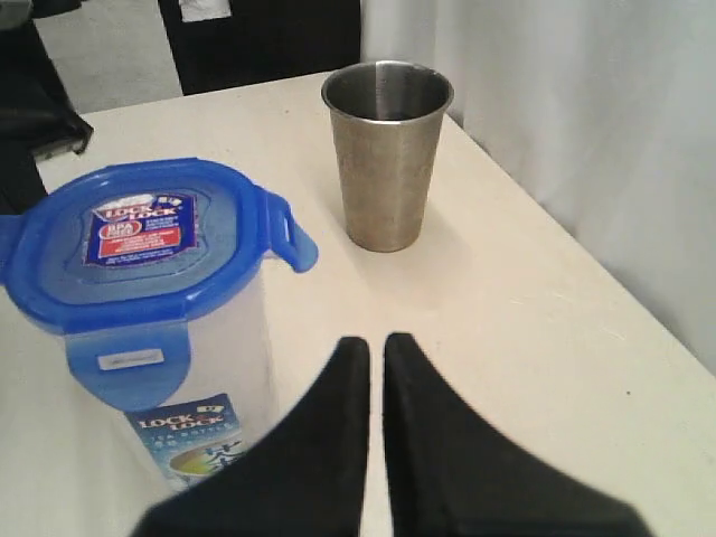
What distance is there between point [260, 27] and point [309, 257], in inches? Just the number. 20.2
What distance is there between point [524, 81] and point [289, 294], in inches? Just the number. 10.0
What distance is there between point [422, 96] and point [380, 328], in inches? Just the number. 6.5
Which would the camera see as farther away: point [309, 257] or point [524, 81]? point [524, 81]
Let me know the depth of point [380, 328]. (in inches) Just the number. 14.7
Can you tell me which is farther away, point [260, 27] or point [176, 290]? point [260, 27]
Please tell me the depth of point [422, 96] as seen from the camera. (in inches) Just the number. 15.4
